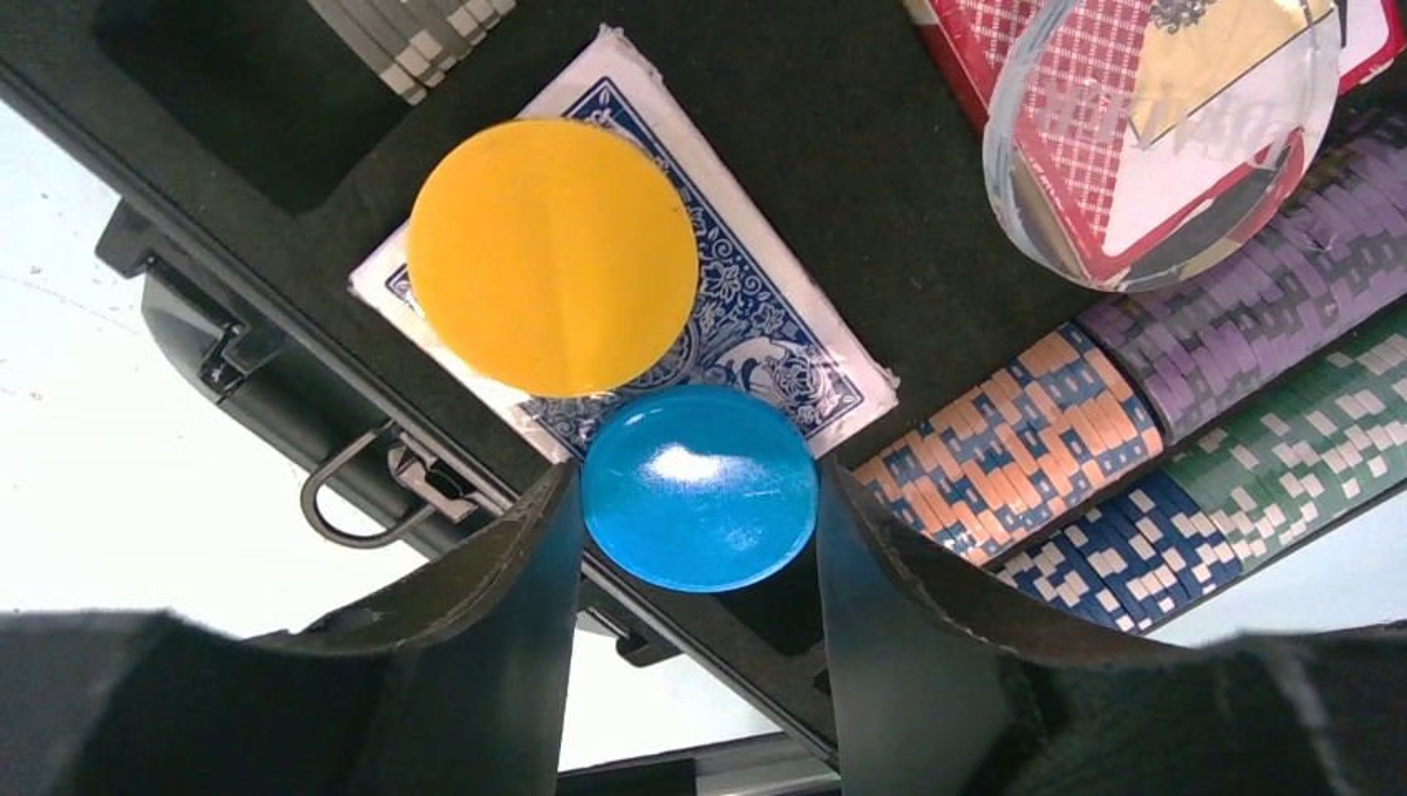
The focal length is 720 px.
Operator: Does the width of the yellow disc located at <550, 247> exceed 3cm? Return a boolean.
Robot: True
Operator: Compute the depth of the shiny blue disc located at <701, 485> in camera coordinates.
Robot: Approximately 14.1cm
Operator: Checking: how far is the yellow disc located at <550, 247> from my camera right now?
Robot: Approximately 12.1cm
